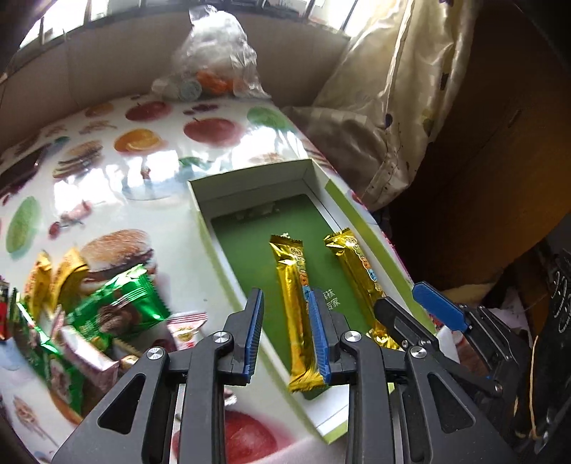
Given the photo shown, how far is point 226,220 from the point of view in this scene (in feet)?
0.692

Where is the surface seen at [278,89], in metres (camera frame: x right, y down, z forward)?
(-0.015, -0.430, 0.524)

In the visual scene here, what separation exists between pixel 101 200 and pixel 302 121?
1.747 ft

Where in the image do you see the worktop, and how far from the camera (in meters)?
(107, 171), 0.203 meters

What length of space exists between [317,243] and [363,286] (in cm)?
6.5

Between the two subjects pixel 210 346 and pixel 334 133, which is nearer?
pixel 210 346

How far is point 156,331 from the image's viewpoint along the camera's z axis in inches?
5.54

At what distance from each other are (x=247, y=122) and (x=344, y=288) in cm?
30.0

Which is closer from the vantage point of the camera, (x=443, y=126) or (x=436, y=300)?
(x=436, y=300)

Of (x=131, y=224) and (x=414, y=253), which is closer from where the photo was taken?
(x=131, y=224)

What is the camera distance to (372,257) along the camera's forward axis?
21.6cm

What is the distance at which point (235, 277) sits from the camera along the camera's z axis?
0.598 ft

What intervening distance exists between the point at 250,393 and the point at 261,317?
0.089 m

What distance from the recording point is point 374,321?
18.3cm

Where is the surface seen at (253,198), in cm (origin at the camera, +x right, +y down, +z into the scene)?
(-3.3, -4.4, 23.3)

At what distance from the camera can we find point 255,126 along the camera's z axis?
326mm

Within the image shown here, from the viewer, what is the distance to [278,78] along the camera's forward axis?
49.4cm

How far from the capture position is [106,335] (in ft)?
0.364
